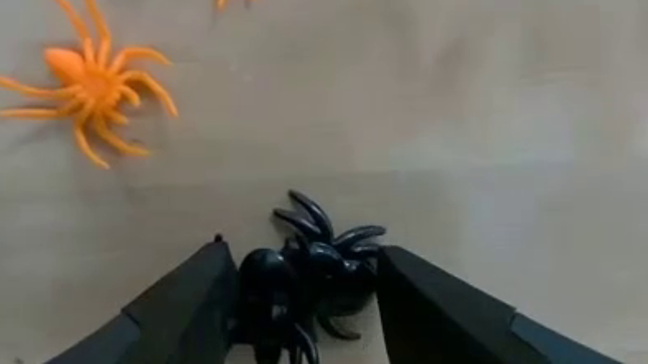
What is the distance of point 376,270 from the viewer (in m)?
0.107

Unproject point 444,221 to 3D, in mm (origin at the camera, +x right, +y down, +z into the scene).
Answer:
(24, 8, 114)

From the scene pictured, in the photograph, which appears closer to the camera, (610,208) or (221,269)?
(221,269)

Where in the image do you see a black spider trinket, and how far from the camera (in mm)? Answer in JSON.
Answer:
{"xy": [310, 280], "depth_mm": 103}

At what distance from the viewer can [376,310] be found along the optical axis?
0.112m

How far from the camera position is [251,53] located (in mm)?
100

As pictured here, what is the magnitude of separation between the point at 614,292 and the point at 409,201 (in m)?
0.053

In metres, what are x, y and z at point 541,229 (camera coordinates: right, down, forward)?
(0.046, 0.010, 0.119)

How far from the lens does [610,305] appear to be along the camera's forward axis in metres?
0.126

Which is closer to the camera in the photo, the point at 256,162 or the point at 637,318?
the point at 256,162

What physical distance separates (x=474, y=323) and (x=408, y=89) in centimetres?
5.0

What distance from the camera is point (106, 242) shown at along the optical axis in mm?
97

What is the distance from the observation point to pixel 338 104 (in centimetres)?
10.5

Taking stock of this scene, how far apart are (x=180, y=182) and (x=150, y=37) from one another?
2.7 cm

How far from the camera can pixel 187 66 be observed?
0.319 feet

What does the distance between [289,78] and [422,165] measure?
0.032 metres

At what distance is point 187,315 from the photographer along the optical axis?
71mm

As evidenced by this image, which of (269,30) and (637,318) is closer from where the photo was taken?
(269,30)
